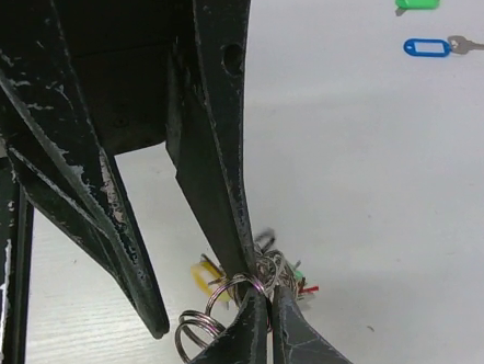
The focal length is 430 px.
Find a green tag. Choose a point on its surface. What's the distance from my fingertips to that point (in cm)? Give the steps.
Where the fingertips would meet: at (272, 294), depth ≈ 14.9 cm
Green tag: at (405, 0), depth ≈ 46.0 cm
Ahead = object depth - fingertip depth = 46.0 - 14.9 = 31.1 cm
Right of the fingertips ≈ 14.0 cm
Down from the fingertips ≈ -28.3 cm
Total distance = √(ahead² + right² + down²) = √(31.1² + 14.0² + (-28.3)²) = 44.3 cm
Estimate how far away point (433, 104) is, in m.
0.406
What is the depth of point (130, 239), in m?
0.124
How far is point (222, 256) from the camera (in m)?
0.158
